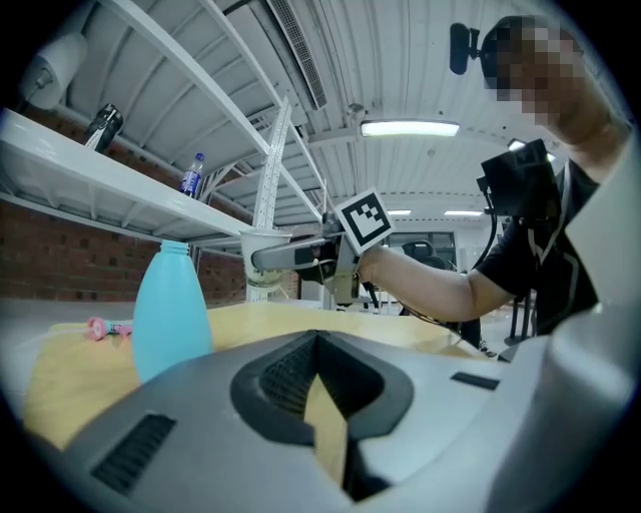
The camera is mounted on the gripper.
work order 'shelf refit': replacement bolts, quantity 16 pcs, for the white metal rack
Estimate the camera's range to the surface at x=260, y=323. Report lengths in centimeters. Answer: 33.3 cm
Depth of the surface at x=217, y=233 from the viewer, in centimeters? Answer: 56.9 cm
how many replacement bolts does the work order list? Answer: 16 pcs
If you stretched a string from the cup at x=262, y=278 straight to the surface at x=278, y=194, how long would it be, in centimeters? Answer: 99.6 cm
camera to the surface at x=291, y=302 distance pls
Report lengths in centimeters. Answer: 136.2 cm
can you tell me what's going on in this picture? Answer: a person in a dark top is using a gripper device to hold a pale cup over a yellow-topped table, with a light blue bottle nearby and metal shelving behind.
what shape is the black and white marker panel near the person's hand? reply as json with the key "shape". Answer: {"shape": "square"}
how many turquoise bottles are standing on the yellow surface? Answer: there is one turquoise bottle.
